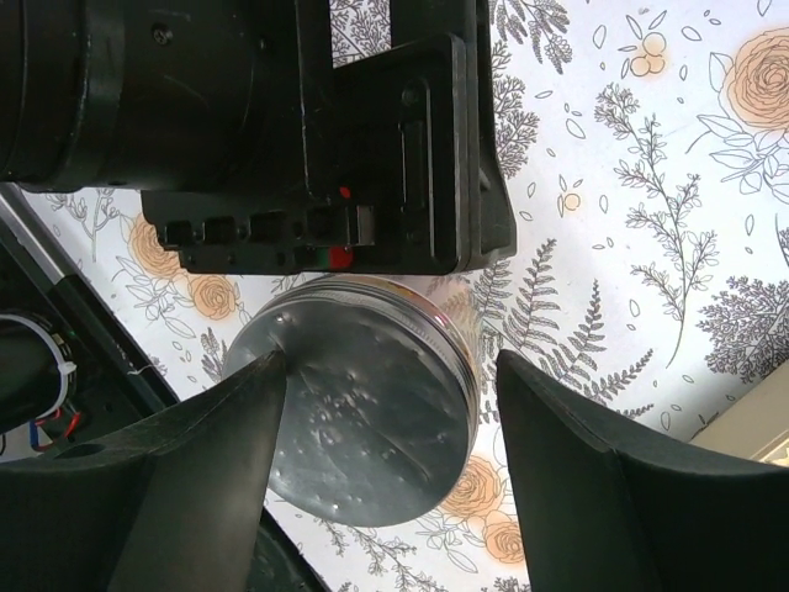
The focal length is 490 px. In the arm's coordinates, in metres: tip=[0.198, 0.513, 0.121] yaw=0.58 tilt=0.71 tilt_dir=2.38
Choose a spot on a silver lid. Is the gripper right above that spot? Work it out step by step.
Silver lid: pixel (359, 412)
Going straight down, the gripper lands at: (390, 363)
Offset right in the image ≈ -0.008 m
Offset up in the image ≈ -0.014 m
Image right, in the arm's axes = (cos(yaw), sin(yaw)) = (cos(0.58), sin(0.58)) = (0.836, 0.548)
Image up, in the arm's axes = (-sin(yaw), cos(yaw)) = (-0.548, 0.836)
Move = offset right × image right + offset up × image up = -0.008 × (0.836, 0.548) + (-0.014) × (-0.548, 0.836) = (0.001, -0.016) m
Goal = tip + move = (0.198, 0.513) + (0.001, -0.016) = (0.199, 0.497) m
Length of the move = √(0.001² + (-0.016)²) = 0.016 m
Lined up (within 0.02 m)? 0.016 < 0.02, so yes
